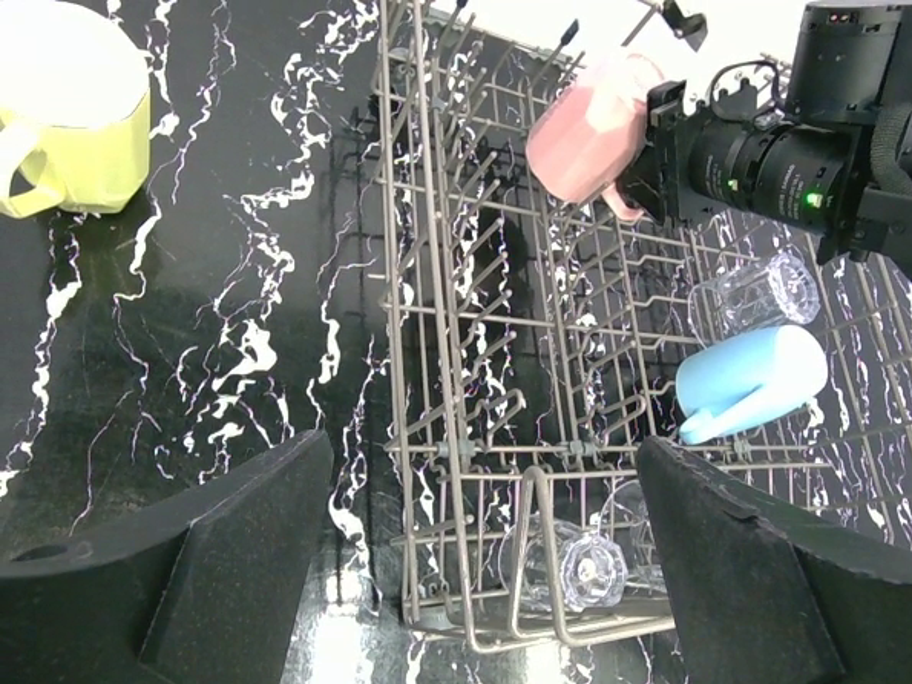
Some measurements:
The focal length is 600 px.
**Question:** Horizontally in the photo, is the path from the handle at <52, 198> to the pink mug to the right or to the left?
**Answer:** Right

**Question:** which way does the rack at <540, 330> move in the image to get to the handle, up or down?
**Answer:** Up

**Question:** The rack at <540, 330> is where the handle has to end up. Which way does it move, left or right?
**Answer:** Right

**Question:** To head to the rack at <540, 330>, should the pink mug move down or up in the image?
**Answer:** Down

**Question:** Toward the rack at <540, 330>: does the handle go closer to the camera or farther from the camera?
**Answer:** Farther

